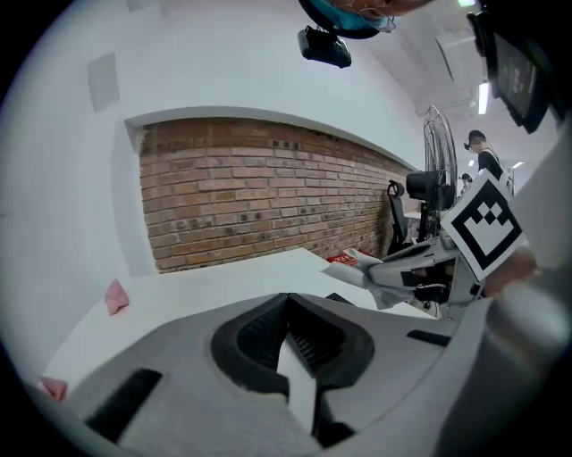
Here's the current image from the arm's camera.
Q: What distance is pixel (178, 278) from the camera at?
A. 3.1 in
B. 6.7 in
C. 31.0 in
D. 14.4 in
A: D
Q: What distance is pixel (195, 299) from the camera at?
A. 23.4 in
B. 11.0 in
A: B
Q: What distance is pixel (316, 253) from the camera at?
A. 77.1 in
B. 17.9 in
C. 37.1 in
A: C
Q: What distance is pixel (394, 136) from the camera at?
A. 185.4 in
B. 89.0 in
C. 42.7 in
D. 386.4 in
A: C
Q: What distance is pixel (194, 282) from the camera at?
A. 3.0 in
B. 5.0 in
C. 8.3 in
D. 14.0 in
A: D
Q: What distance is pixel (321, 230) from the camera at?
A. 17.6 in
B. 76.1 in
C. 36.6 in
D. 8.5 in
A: C
